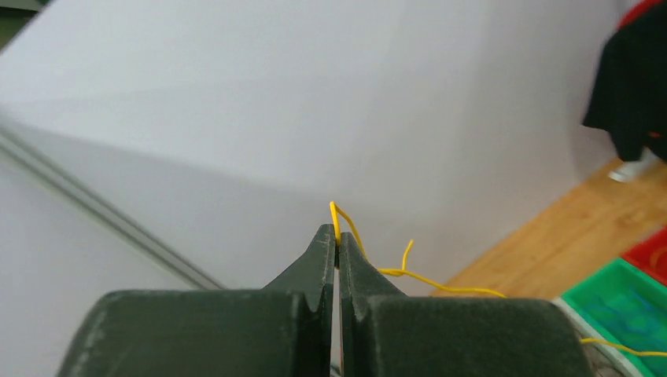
How far from the camera would you say the spot at (195, 67) is? Measure in centimeters. A rough figure will do. Answer: 58
how far away is the spot at (296, 203) from the spot at (51, 287)
Measure in centimeters. A rough figure will do. Answer: 53
How far back from the lens is the spot at (51, 287)? Measure in centimeters. A rough figure will do. Answer: 69
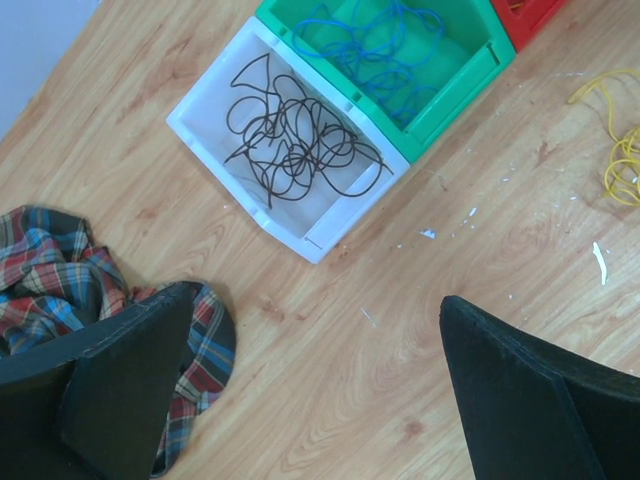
How far from the camera would you say the spot at (621, 309) is? Measure in centimeters. A rough figure will do. Answer: 34
how far away is the spot at (621, 309) from the spot at (104, 149)
Measure in centimeters. A rough figure will do. Answer: 54
How far back from the lens is the spot at (639, 330)? Measure in centimeters. A rough figure will do. Answer: 33
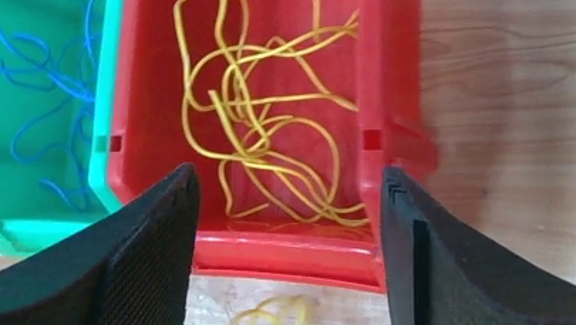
How far from the camera would you say the spot at (467, 169) is? Measure in centimeters. A rough figure will do. Answer: 26
how far away is the spot at (467, 169) from the spot at (302, 203)
Measure in centimeters. A rough figure will do. Answer: 8
How far back from the lens is the spot at (401, 24)? Measure in centimeters. A rough figure will do. Answer: 25
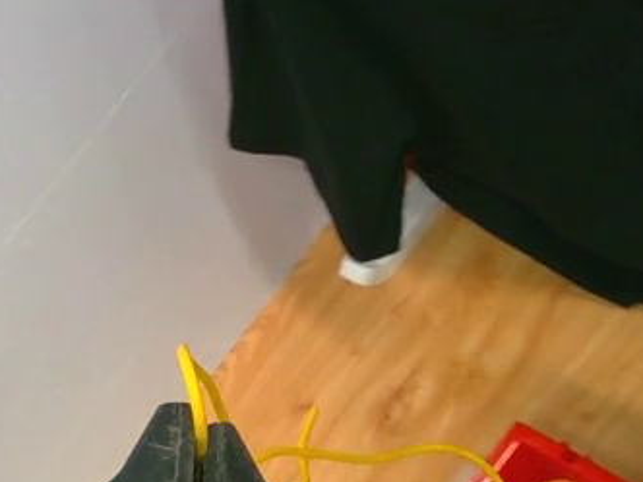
How far from the camera would you say the spot at (153, 171) is? Measure in centimeters. A rough figure will do. Answer: 55
how far away is the spot at (153, 171) from the spot at (18, 246)
Measure in centimeters. A rough figure will do. Answer: 11
How far back from the lens is the spot at (18, 246)? Measure in centimeters. A rough figure will do. Answer: 50
